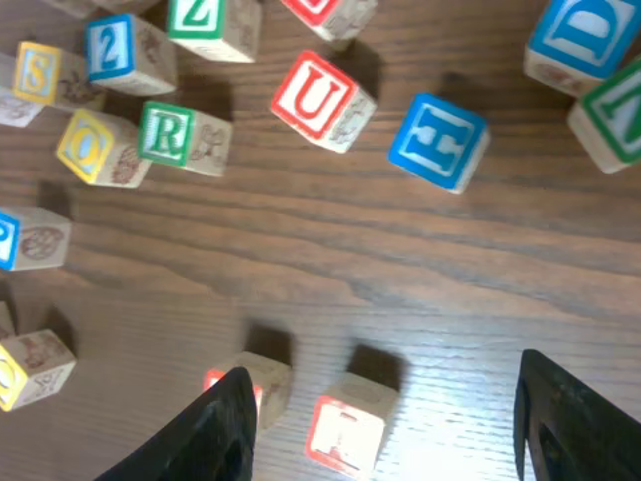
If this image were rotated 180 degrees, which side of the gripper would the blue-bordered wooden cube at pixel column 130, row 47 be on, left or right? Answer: right
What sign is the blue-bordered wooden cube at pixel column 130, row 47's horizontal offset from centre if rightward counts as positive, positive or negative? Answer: negative
